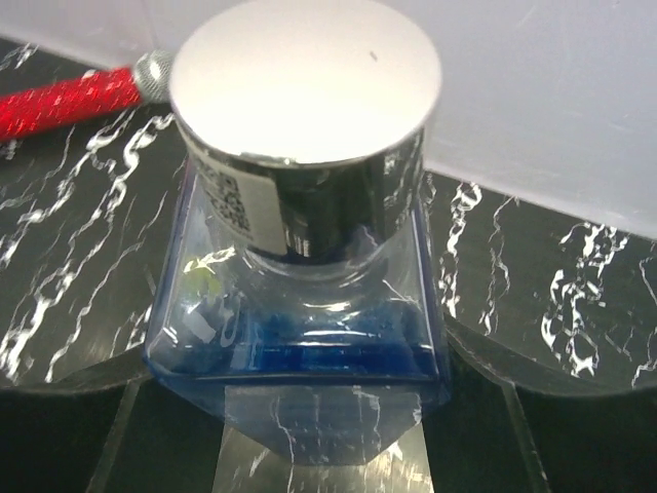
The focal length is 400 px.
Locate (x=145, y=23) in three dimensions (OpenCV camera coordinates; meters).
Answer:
(-0.191, -0.237, 0.414)

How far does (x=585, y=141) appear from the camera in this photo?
35.5 centimetres

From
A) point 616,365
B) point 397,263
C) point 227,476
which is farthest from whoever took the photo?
point 616,365

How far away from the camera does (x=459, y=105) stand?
1.209 ft

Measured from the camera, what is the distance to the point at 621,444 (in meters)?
0.046

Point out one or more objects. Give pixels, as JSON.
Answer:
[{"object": "blue square glass bottle", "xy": [299, 319]}]

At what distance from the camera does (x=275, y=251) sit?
0.217 ft

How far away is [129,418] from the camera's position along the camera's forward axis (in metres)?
0.065

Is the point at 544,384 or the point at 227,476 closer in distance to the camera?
the point at 544,384

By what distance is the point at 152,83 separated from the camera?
42.0cm

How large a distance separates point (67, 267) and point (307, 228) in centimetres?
38.4

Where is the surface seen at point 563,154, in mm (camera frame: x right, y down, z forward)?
(219, -90, 374)

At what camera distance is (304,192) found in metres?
0.053

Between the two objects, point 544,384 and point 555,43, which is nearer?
point 544,384

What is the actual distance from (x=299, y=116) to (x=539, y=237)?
0.413m

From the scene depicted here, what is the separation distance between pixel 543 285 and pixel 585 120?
15.0 cm

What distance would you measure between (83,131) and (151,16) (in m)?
0.141

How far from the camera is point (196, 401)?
0.281 ft
